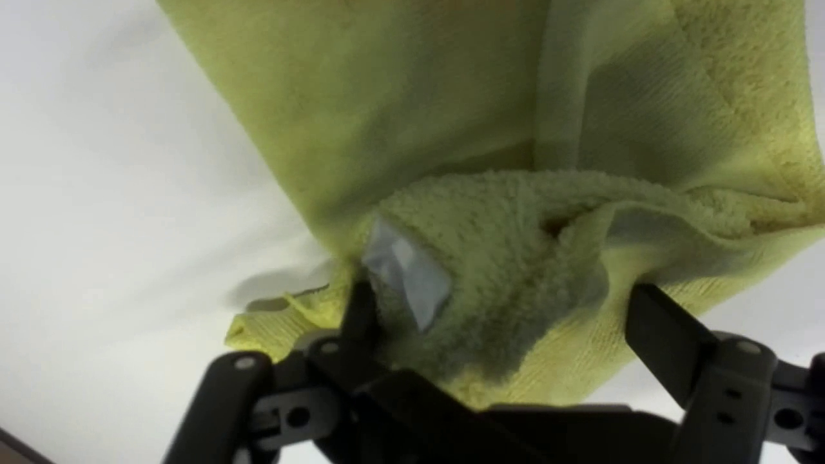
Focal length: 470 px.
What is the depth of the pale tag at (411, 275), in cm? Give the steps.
Physical size: about 3.1 cm
Edge pixels: (374, 229), (438, 308)
Apparent size = sqrt((438 - 374)^2 + (308 - 229)^2) = 102 px
Depth = focal length * physical size / apparent size = 470 * 3.1 / 102 = 14.3 cm
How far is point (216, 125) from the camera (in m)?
0.155
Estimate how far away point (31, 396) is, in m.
0.227
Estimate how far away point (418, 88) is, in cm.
13.7
